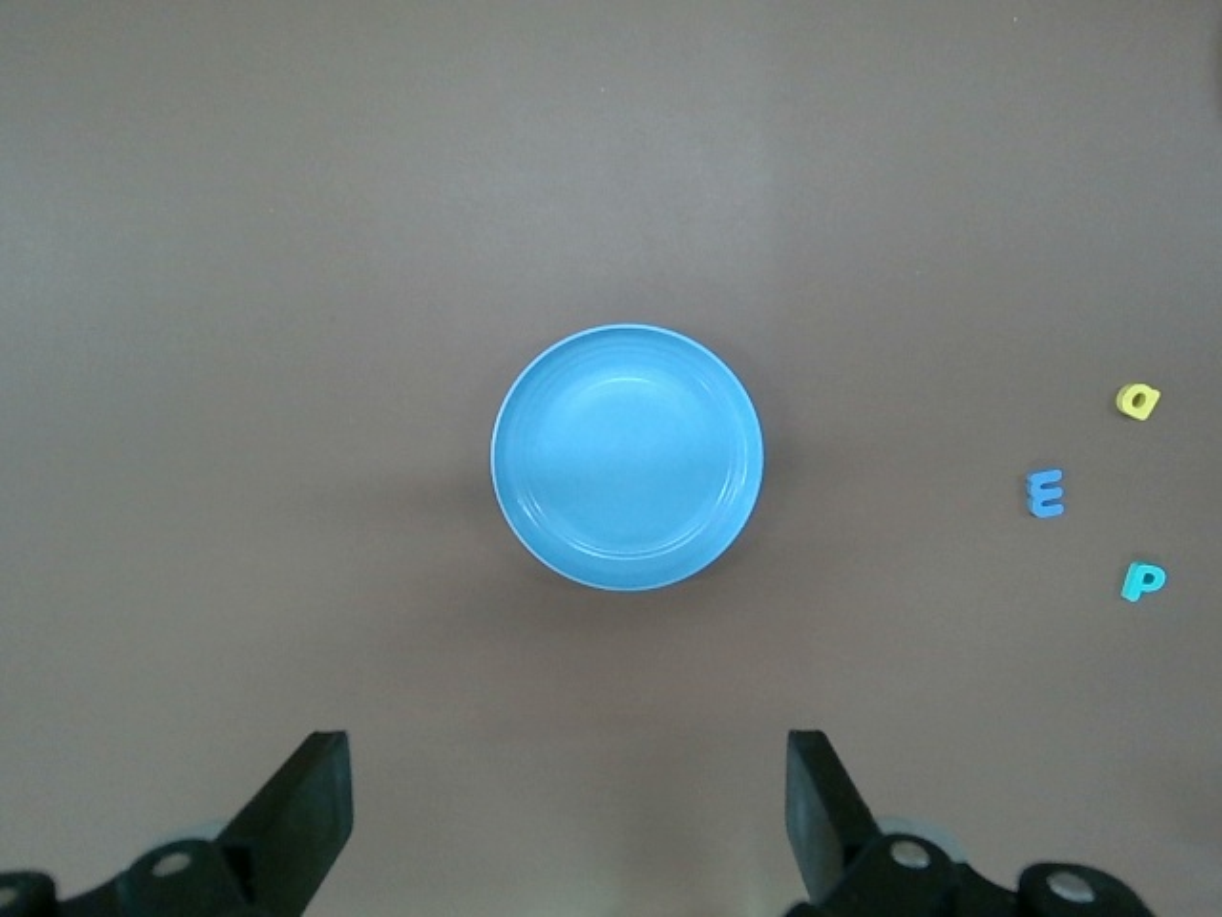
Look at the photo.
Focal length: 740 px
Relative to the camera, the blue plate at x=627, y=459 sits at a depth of 55.6 cm.
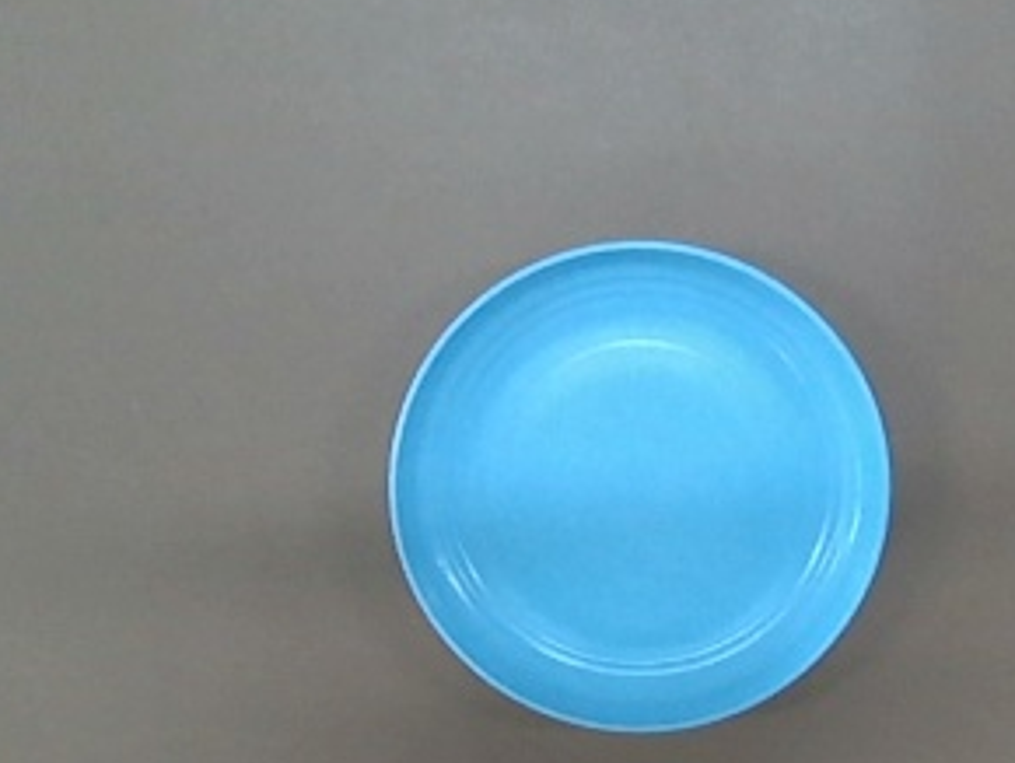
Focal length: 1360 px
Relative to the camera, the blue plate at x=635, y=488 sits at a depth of 55.4 cm.
